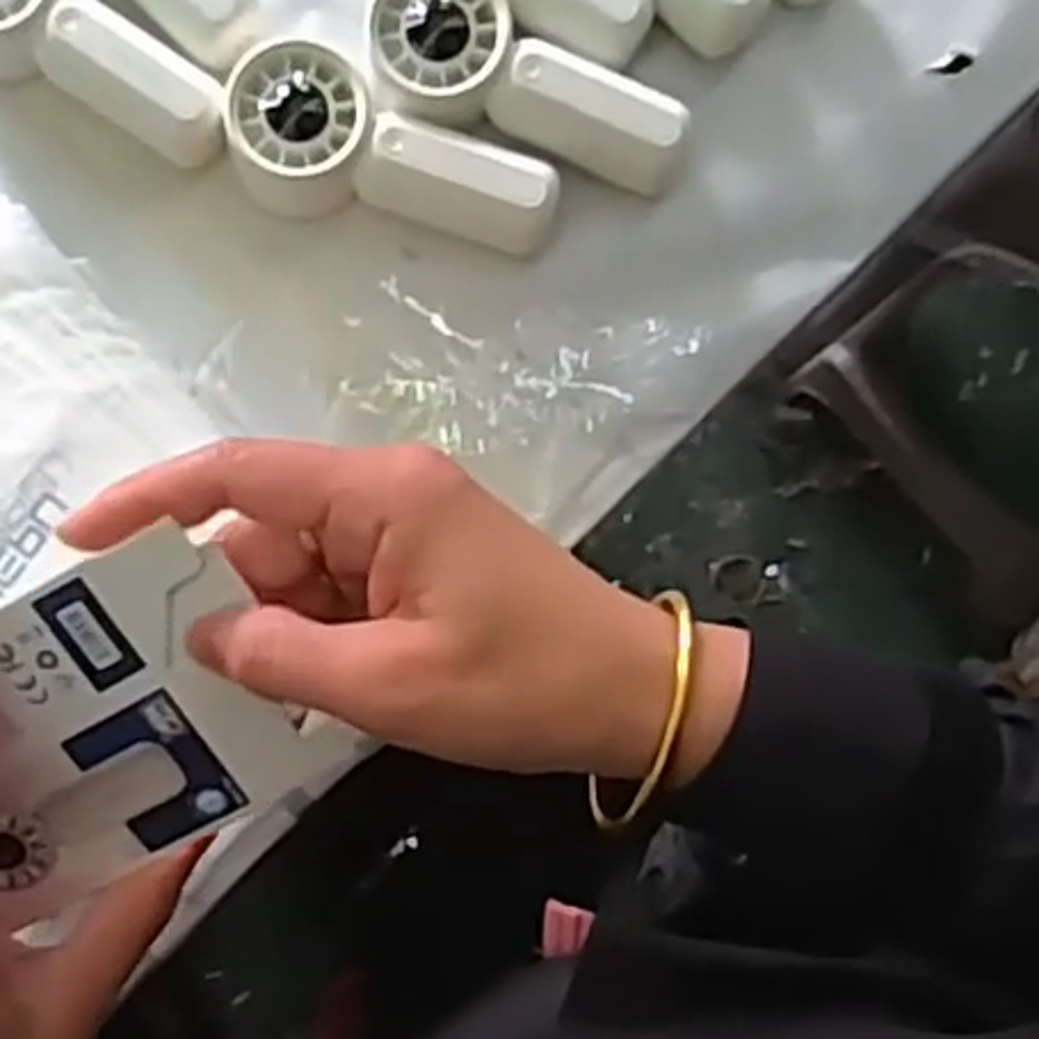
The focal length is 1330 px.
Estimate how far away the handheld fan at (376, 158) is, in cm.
43.7
